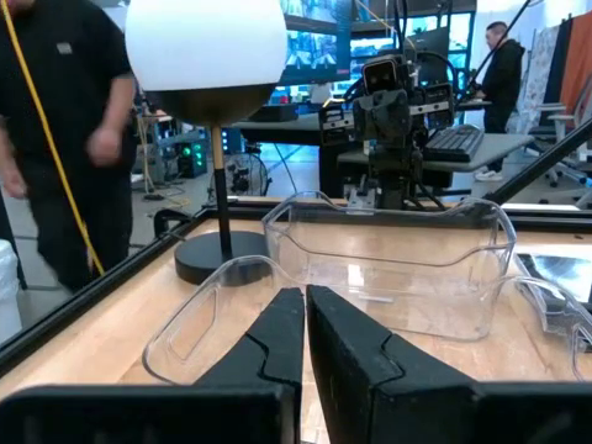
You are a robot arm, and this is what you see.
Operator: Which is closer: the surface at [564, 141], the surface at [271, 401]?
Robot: the surface at [271, 401]
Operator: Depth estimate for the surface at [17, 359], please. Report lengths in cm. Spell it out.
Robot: thirty-seven centimetres
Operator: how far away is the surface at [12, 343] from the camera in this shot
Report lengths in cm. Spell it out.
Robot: thirty-eight centimetres
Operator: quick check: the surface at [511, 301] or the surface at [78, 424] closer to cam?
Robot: the surface at [78, 424]
